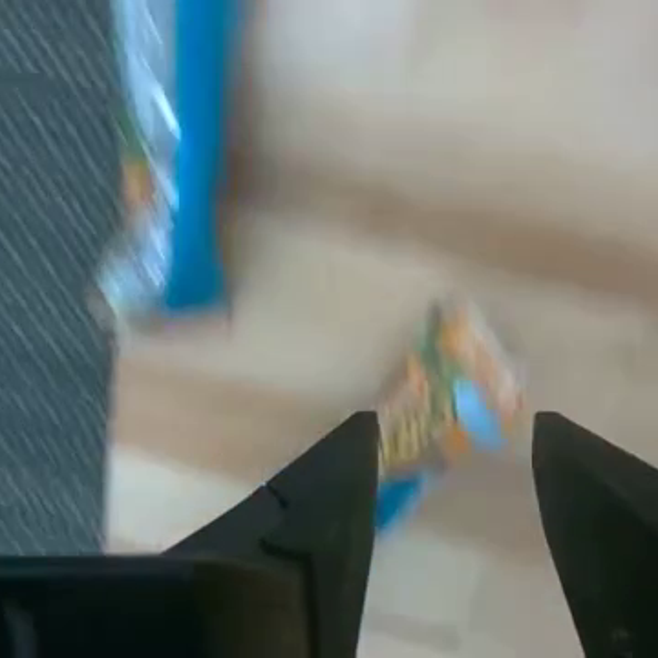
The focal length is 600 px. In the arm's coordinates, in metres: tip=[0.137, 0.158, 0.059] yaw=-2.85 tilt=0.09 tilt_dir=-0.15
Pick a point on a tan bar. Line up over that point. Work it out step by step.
Tan bar: pixel (435, 412)
Where the gripper would land: (456, 315)
Offset right in the picture ≈ -0.005 m
Offset up in the picture ≈ -0.028 m
Picture right, in the arm's axes = (cos(yaw), sin(yaw)) = (cos(-2.85), sin(-2.85)) = (-0.958, -0.287)
Picture up, in the arm's axes = (-sin(yaw), cos(yaw)) = (0.287, -0.958)
Move = offset right × picture right + offset up × picture up = -0.005 × (-0.958, -0.287) + (-0.028) × (0.287, -0.958) = (-0.003, 0.028) m
Goal = tip + move = (0.137, 0.158) + (-0.003, 0.028) = (0.134, 0.186) m
Distance to move = √((-0.003)² + 0.028²) = 0.028 m
Lined up to begin with (within 0.02 m)? 0.028 ≥ 0.02, so no
